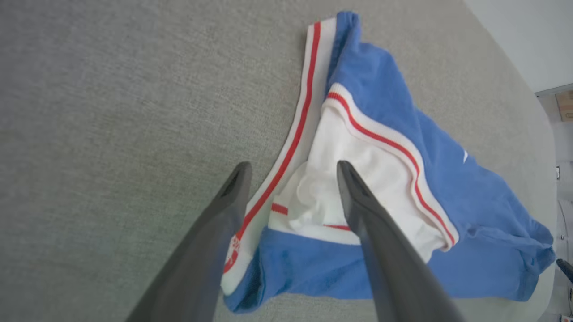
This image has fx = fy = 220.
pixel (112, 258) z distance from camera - 0.108 m
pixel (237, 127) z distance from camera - 0.131 m
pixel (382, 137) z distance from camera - 0.151 m
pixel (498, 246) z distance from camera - 0.248 m
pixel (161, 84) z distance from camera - 0.115 m
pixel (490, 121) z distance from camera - 0.265 m
